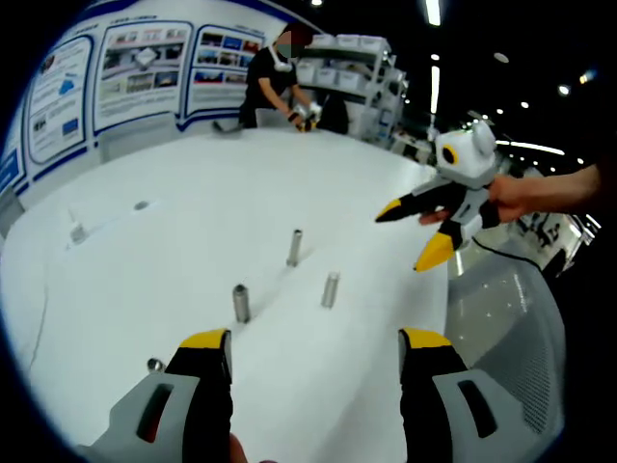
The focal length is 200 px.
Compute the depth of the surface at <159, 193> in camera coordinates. Roughly 379 millimetres
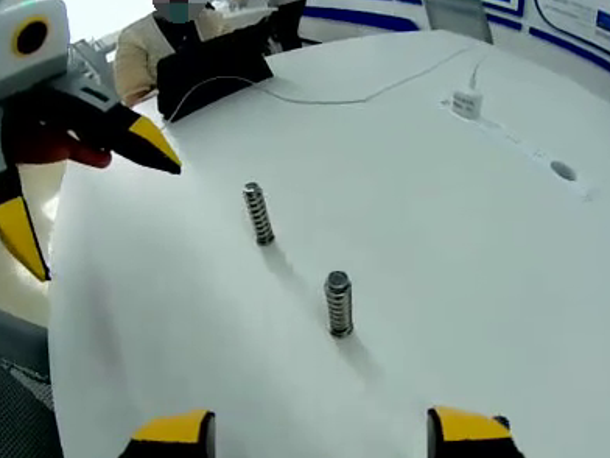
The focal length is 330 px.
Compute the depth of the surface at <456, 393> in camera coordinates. Roughly 171 millimetres
